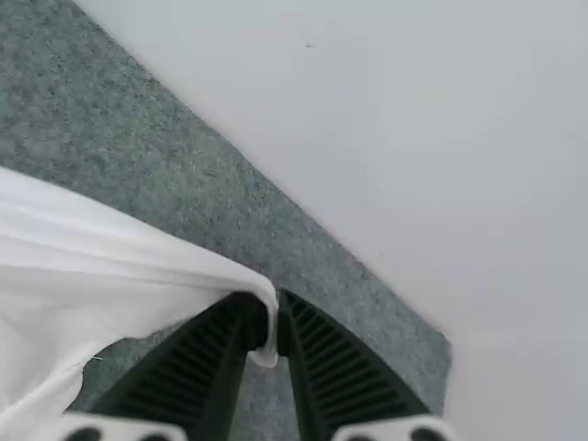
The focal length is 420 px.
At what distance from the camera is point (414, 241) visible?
0.42 m

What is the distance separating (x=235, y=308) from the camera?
0.12 meters

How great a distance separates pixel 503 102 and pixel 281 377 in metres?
0.28

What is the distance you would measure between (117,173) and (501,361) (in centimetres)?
45.4

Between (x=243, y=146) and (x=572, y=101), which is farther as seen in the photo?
(x=243, y=146)

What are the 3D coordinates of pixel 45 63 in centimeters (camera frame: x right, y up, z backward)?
(-17.4, 11.0, -29.9)

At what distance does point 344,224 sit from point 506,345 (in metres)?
0.24

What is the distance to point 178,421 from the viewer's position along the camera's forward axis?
7.9cm

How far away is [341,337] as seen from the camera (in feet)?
0.34

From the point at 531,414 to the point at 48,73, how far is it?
1.767 ft

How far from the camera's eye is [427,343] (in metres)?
0.53

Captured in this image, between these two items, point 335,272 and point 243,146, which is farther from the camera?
point 335,272

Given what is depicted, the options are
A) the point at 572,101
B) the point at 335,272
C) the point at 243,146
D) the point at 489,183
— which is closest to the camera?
the point at 572,101

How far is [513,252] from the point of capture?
38.0 centimetres

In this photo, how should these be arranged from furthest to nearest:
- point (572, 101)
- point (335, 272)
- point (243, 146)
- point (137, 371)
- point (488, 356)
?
point (488, 356), point (335, 272), point (243, 146), point (572, 101), point (137, 371)

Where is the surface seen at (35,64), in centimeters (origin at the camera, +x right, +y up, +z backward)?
(-17.9, 10.8, -29.5)

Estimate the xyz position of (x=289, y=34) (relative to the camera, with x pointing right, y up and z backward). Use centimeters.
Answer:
(-0.3, 12.8, -29.0)

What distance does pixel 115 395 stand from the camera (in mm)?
81

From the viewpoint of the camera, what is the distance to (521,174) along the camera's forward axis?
0.31 meters

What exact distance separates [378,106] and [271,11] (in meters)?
0.10

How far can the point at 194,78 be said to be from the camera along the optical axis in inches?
13.77

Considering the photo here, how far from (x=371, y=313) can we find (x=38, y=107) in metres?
0.36
